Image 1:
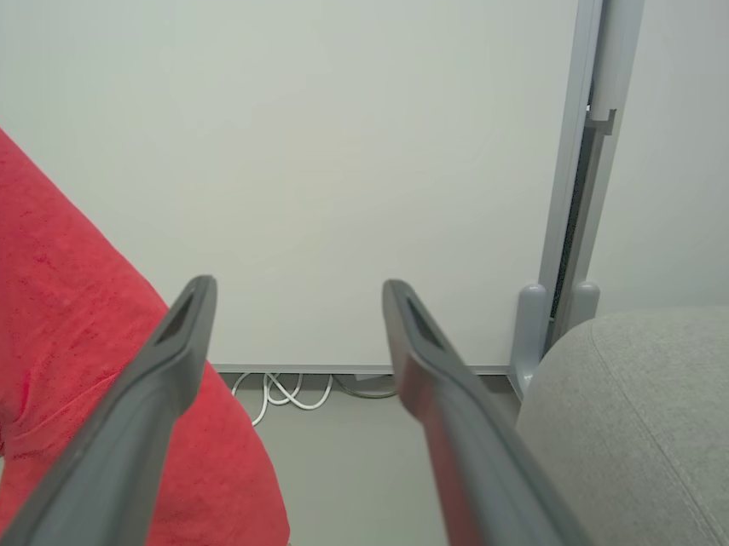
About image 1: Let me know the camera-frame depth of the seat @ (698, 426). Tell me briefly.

Around 30 centimeters.

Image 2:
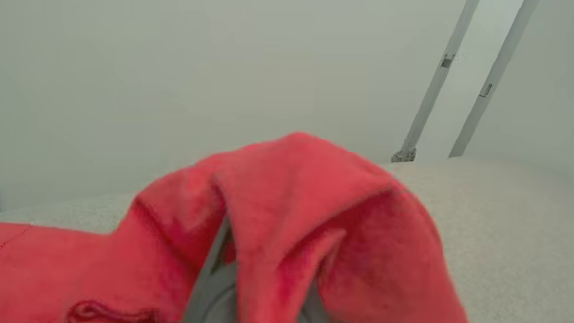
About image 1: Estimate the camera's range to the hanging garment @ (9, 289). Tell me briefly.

Looks like 12 centimeters.

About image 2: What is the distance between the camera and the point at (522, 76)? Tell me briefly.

The point at (522, 76) sits about 103 centimeters away.

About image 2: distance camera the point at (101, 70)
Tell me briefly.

It's about 52 centimeters away.

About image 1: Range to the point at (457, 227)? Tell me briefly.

Looks like 66 centimeters.

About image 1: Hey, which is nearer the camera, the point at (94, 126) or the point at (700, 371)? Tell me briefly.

The point at (700, 371) is closer to the camera.

